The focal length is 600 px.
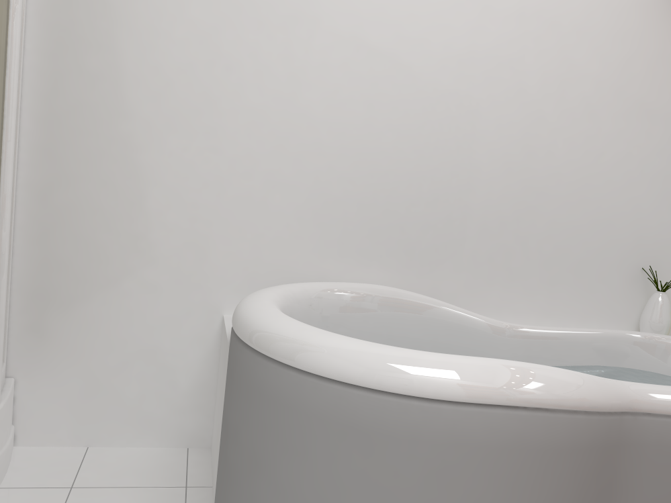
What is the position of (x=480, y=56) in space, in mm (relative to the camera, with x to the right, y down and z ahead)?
(528, -709, 2169)

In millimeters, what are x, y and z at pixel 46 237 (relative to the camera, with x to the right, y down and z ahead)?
(-935, -46, 1921)

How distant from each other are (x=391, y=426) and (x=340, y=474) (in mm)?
153

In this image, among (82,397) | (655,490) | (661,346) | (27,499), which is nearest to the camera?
(655,490)

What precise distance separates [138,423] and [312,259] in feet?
2.72

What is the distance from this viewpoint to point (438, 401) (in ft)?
3.86

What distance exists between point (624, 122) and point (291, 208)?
1.36m

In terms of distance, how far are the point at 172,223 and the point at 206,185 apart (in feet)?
0.57

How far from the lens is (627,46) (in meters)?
2.29

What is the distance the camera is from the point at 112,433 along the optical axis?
2.05 metres

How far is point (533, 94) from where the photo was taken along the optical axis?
2233 millimetres

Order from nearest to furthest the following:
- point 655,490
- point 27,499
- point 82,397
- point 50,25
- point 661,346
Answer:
point 655,490, point 27,499, point 50,25, point 82,397, point 661,346

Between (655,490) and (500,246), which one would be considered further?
(500,246)

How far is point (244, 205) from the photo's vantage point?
80.6 inches

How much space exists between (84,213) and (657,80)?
2191mm

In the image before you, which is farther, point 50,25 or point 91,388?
point 91,388

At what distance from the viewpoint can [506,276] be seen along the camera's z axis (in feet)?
7.56

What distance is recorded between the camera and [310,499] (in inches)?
49.3

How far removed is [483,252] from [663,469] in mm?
989

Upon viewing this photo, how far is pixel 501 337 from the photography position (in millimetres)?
2045

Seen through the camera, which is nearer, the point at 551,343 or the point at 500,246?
the point at 551,343

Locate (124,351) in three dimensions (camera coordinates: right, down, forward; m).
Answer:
(-0.72, 0.34, 2.02)

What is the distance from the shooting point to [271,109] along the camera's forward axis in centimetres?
203
